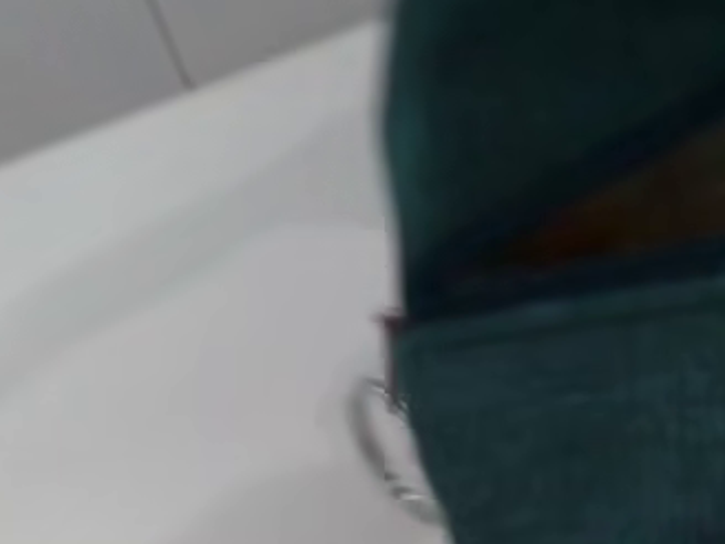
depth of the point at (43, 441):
48.8 centimetres
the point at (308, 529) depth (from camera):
40.9 centimetres
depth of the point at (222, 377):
48.6 centimetres
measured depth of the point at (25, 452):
48.7 centimetres
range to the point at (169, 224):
59.1 centimetres
